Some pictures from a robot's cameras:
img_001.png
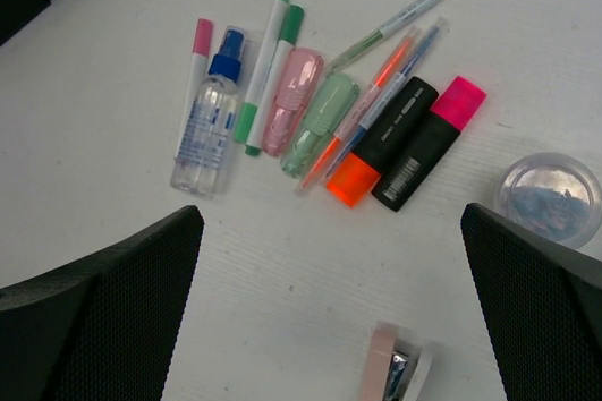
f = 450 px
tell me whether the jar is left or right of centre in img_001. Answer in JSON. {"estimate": "right"}
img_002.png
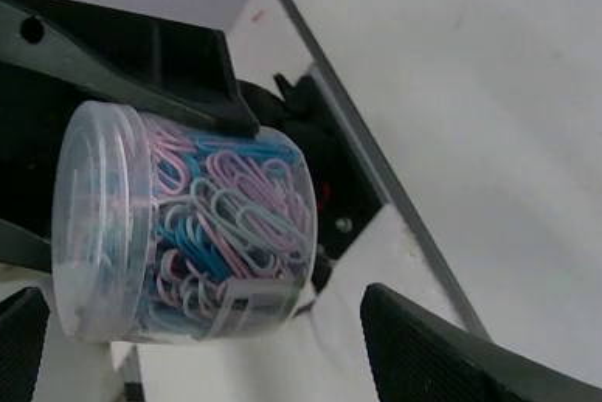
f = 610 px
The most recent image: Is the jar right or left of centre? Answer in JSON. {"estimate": "left"}
